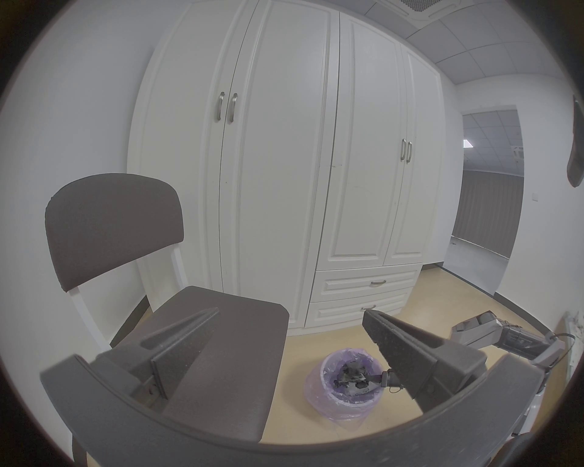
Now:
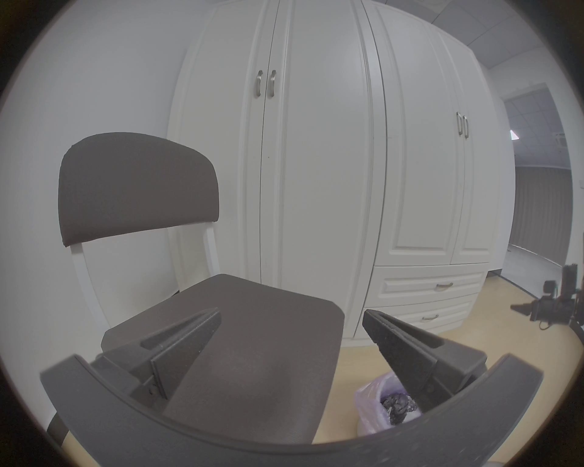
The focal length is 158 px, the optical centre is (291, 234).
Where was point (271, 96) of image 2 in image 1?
[230, 121]
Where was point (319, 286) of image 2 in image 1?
[272, 288]
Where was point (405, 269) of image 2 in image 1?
[343, 271]
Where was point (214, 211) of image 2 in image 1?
[180, 235]
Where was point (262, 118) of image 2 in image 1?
[221, 144]
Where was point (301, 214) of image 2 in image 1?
[254, 232]
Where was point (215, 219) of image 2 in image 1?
[181, 240]
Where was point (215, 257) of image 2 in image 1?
[183, 272]
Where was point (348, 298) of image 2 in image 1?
[295, 297]
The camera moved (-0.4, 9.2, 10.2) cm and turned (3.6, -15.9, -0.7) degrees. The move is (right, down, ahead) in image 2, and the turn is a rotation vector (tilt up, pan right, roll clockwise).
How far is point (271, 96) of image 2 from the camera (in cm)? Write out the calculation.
Match in image 1: (230, 121)
Lens distortion: too large to triangulate
Depth: about 40.5 cm
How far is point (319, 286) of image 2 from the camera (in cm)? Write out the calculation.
Match in image 1: (272, 288)
Lens distortion: small
With the camera's turn undone = (272, 288) rotated by (-3.6, 15.9, 0.7) degrees = (315, 300)
Parallax in y = 300 - 286 = 14 px
Pixels from centre = 300 - 234 = 66 px
Depth = (focal length * move down - pixels from centre * move ahead) / parallax = (158 * 9.2 - 66 * 10.2) / 14 = (1453.6 - 673.2) / 14 = 780.4 / 14 = 55.7 cm
